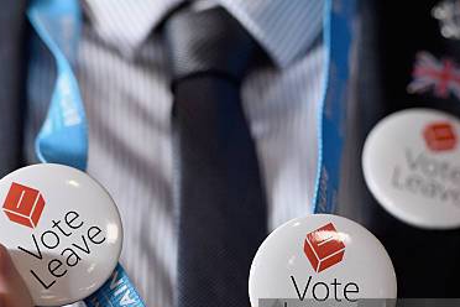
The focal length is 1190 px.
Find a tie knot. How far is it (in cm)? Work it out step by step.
Pixel: (208, 43)
Edge pixels: (165, 34), (255, 55)
Span in the image = √((255 − 165)² + (55 − 34)²) = 92 px
Physical span ≈ 4.0 cm
Depth = focal length × physical span ÷ span in the image = 1190 × 4.0 ÷ 92 = 51.7 cm
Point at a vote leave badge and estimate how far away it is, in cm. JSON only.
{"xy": [53, 230], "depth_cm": 39.8}
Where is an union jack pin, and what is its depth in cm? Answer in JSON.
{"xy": [443, 77], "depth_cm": 55.1}
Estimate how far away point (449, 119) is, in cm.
53.0
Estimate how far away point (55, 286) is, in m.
0.393
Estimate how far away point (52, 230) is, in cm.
39.8
